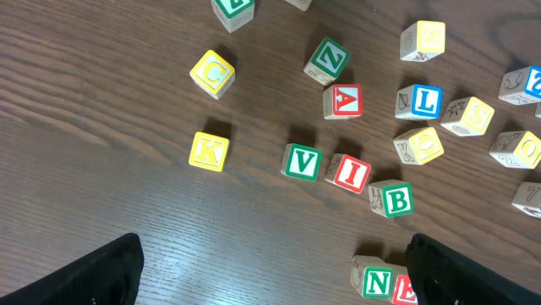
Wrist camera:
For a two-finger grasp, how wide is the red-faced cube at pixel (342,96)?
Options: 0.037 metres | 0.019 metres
0.037 metres
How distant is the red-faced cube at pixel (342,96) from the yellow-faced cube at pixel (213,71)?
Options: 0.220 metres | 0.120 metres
0.120 metres
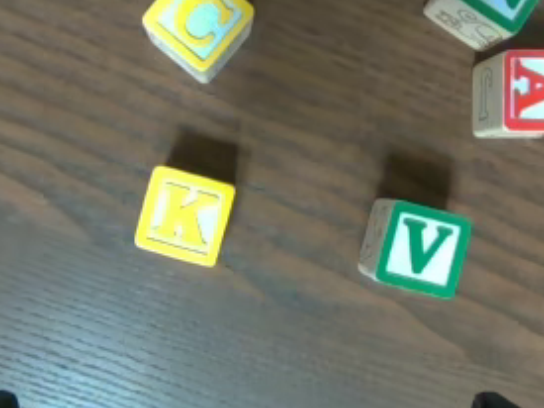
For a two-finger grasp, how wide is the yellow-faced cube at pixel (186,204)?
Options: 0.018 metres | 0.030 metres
0.030 metres
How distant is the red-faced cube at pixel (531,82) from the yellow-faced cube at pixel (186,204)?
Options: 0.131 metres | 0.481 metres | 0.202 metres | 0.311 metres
0.131 metres
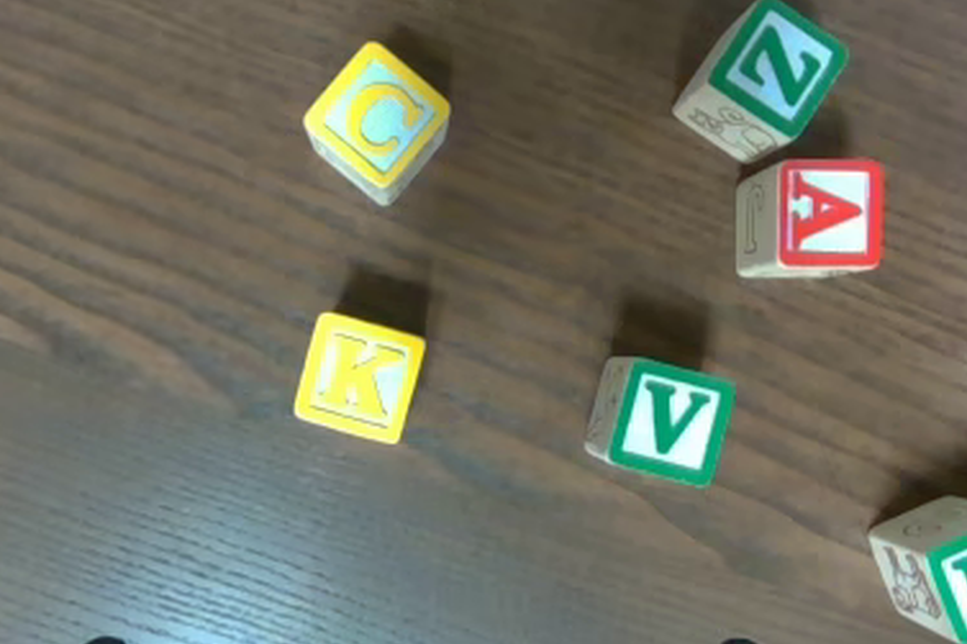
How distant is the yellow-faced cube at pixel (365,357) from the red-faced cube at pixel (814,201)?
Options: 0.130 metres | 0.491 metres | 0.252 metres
0.130 metres
